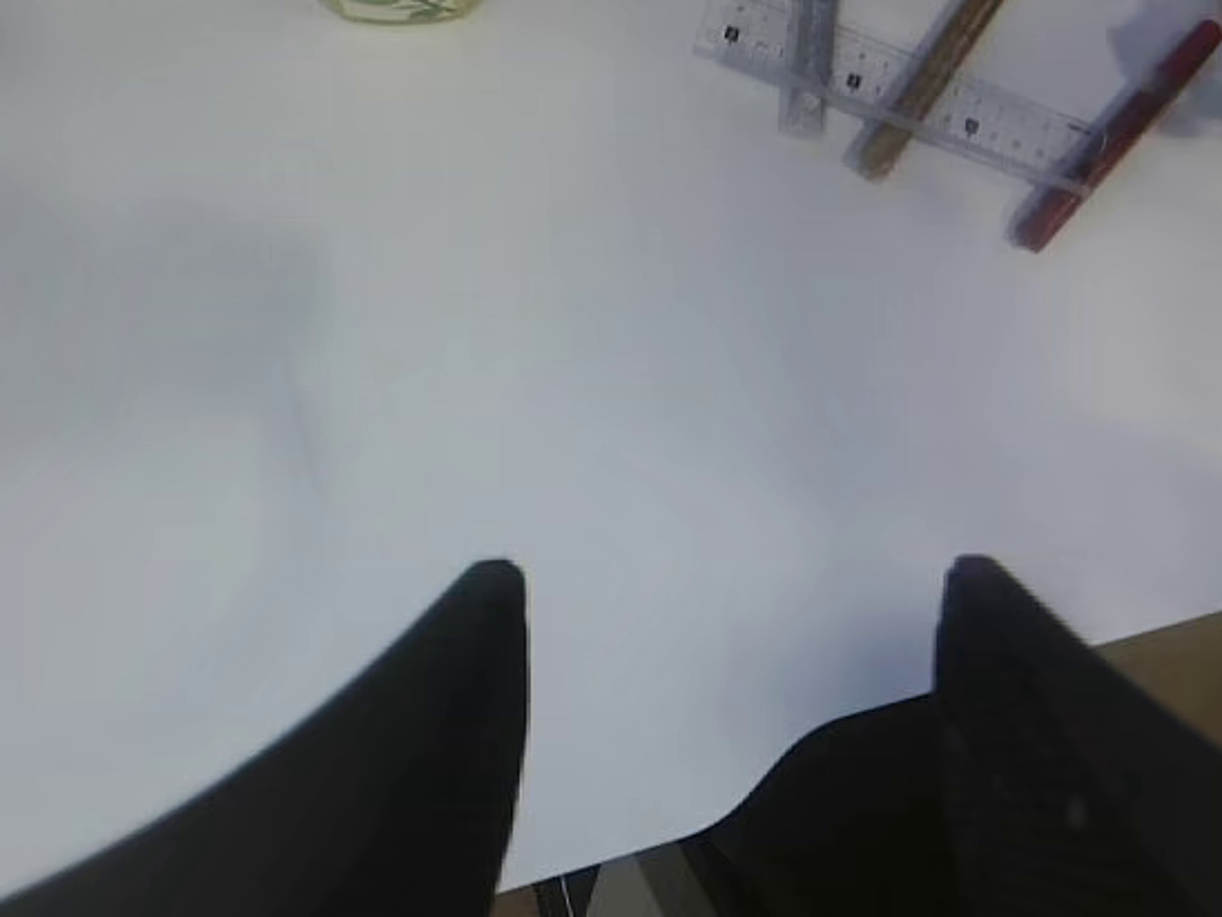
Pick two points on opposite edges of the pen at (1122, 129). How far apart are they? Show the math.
True size ≈ 12.8 cm
Edge pixels: (1022, 244), (1216, 23)
Size in the image = √((1216 - 1022)² + (244 - 23)²) = 294 px
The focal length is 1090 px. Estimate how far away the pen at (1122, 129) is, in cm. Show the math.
Distance = focal length · true size / size in the image = 1090 · 12.8 / 294 = 47.5 cm
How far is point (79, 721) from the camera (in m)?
0.36
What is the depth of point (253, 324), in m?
0.38
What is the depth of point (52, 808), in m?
0.35
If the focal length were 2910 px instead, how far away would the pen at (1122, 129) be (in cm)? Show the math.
Distance = focal length · true size / size in the image = 2910 · 12.8 / 294 = 126.7 cm
